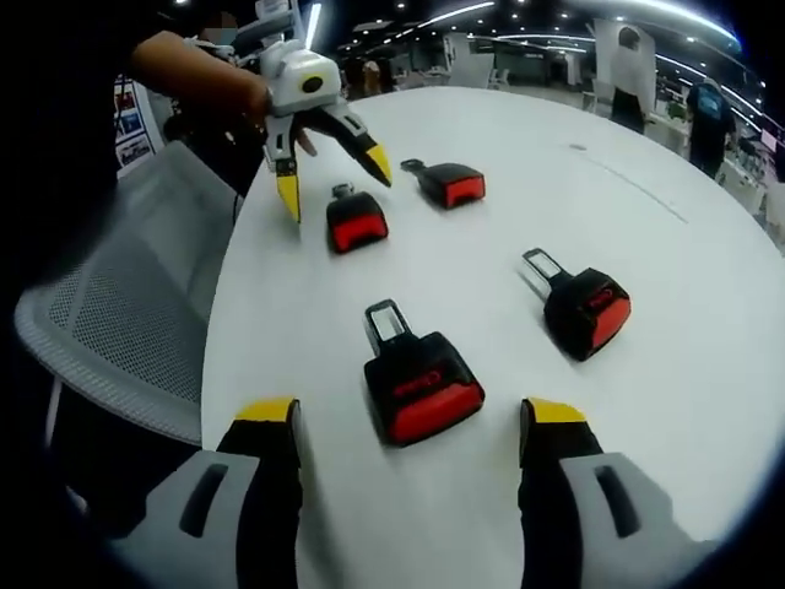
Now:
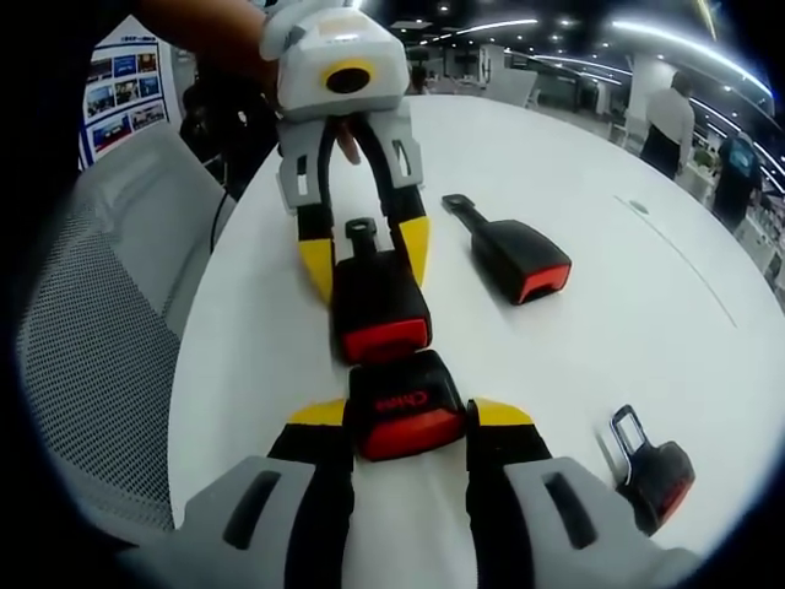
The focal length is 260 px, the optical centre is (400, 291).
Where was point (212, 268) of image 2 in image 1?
[237, 239]
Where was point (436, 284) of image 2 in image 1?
[395, 209]
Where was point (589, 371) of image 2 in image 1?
[507, 237]
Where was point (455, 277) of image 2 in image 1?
[408, 204]
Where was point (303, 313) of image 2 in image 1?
[311, 240]
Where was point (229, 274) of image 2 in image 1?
[252, 237]
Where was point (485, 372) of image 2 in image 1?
[428, 243]
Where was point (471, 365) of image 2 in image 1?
[419, 241]
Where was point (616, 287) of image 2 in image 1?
[536, 193]
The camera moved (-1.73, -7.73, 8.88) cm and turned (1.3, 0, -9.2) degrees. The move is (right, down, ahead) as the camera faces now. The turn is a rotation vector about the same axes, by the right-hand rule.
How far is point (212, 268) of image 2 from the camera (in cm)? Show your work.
Match in image 1: (237, 239)
Lens distortion: too large to triangulate
Estimated depth ~ 22.2 cm
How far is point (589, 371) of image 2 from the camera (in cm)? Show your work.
Match in image 1: (507, 237)
Lens distortion: too large to triangulate
Estimated depth ~ 12.6 cm
